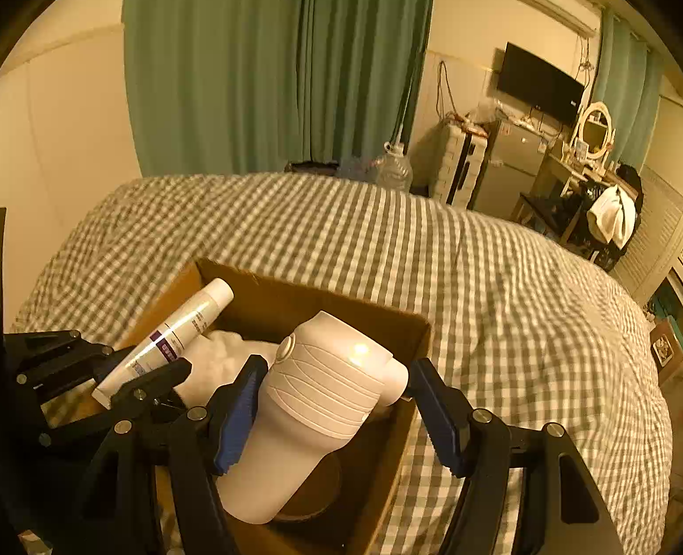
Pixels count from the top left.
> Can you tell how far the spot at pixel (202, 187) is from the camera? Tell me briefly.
About 45.6 cm from the camera.
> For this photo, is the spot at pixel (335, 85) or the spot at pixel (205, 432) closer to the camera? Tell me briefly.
Closer: the spot at pixel (205, 432)
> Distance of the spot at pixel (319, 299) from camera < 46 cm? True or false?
true
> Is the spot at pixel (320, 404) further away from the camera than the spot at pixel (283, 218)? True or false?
false
